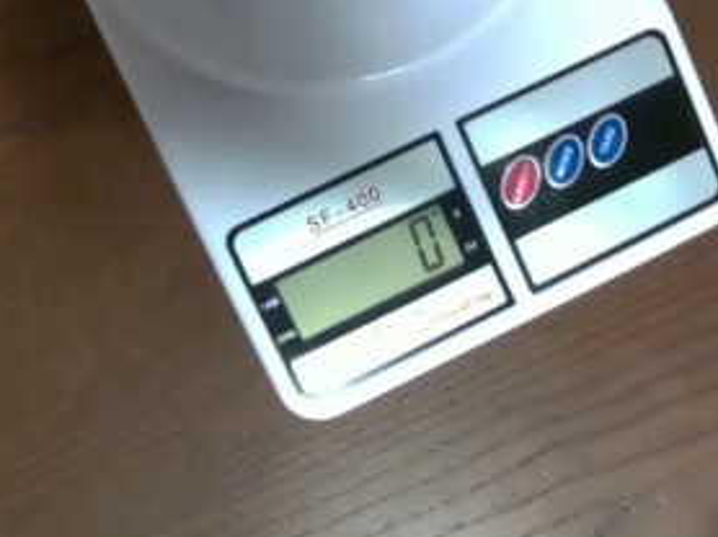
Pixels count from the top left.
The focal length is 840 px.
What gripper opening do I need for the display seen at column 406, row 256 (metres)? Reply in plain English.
The estimated width of the display seen at column 406, row 256 is 0.018 m.
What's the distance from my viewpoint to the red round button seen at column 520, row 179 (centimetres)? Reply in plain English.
The depth of the red round button seen at column 520, row 179 is 24.4 cm.
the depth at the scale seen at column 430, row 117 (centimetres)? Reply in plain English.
Relative to the camera, the scale seen at column 430, row 117 sits at a depth of 23.9 cm.
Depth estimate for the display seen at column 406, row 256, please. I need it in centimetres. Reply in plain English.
In camera coordinates, the display seen at column 406, row 256 has a depth of 24.1 cm.
